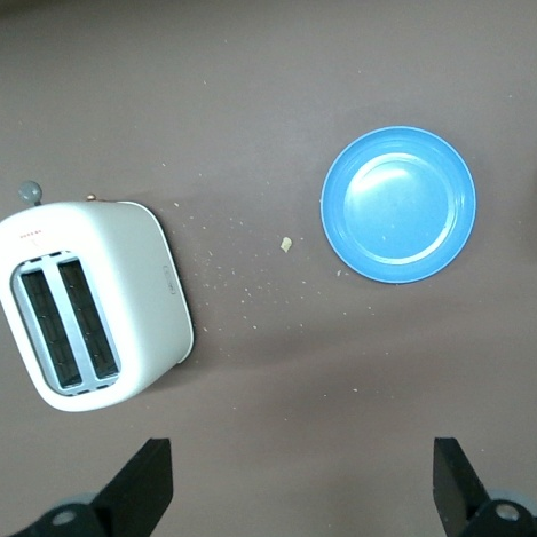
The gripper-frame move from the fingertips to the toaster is 247 mm to the left, 22 mm up and 308 mm forward.
